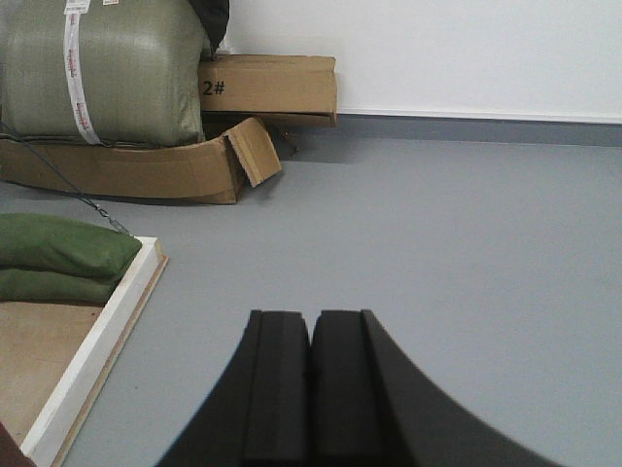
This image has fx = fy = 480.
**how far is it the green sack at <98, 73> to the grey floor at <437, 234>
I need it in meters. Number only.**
1.19

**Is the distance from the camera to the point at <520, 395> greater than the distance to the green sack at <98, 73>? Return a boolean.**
False

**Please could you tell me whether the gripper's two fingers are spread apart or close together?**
The two fingers are close together, with only a narrow gap between them.

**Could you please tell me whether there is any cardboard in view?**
Yes, there is.

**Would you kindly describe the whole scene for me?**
A dark two-fingered gripper reaches in from the bottom of the view over a mostly bare grey floor. On the left, a folded dark green cloth item rests on a wooden surface with a white edge, and behind it a large, bulging green bundle sits on brown cardboard. A white wall runs along the back.

